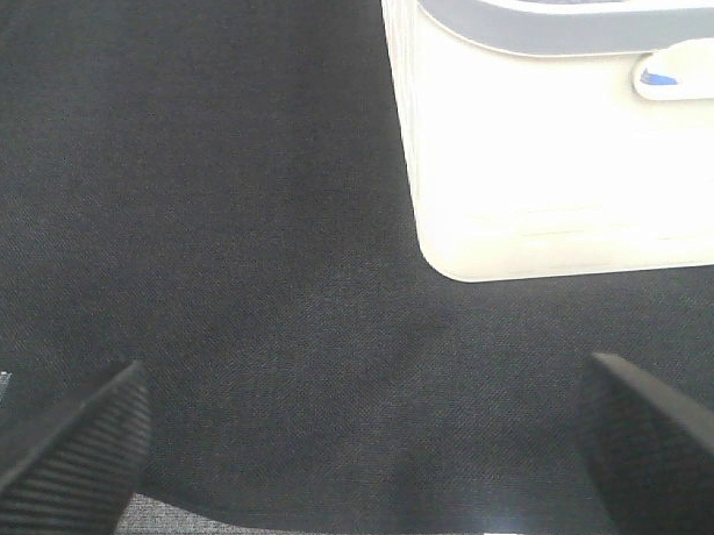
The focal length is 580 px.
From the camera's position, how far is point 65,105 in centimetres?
45.8

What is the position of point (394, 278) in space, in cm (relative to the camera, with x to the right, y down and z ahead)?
(2.4, 0.7, 37.5)

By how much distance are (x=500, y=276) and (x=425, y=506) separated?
0.456 feet

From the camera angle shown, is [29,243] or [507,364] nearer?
[507,364]

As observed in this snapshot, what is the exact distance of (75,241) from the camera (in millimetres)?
391

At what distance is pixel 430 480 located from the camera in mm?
311

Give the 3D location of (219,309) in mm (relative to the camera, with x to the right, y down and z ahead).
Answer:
(-86, 26, 364)

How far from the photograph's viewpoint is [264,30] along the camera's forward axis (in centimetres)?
50.6

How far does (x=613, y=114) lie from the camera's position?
0.232 metres

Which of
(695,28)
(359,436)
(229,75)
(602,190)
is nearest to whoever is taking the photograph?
(695,28)

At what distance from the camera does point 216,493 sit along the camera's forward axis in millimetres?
309

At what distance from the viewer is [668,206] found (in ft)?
0.980

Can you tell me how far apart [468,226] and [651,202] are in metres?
0.091

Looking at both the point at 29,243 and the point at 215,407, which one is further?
the point at 29,243

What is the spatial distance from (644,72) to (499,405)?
191mm

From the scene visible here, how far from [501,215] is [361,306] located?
11.1cm

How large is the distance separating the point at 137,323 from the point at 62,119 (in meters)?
0.197

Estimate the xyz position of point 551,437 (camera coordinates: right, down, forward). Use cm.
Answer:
(10.6, 9.3, 32.2)

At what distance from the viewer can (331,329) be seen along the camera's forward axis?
0.357 metres

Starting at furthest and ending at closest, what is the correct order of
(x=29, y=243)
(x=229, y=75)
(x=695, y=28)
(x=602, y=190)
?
1. (x=229, y=75)
2. (x=29, y=243)
3. (x=602, y=190)
4. (x=695, y=28)

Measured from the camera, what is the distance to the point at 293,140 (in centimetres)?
43.9

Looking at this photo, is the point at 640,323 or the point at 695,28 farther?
the point at 640,323

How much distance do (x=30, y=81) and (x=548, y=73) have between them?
431mm
